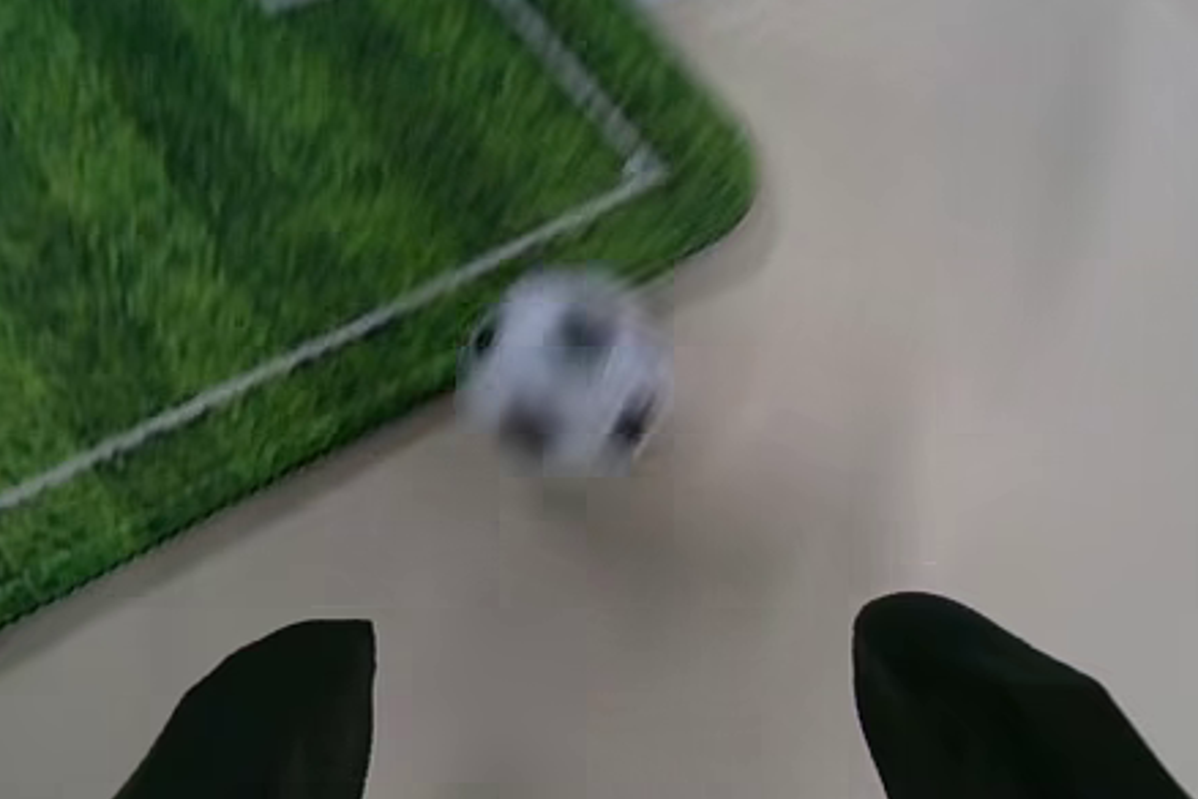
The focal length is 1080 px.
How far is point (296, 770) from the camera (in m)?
0.074
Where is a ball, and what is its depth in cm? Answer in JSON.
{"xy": [566, 372], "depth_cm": 12.4}
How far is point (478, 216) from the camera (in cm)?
14.7
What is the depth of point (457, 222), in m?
0.146
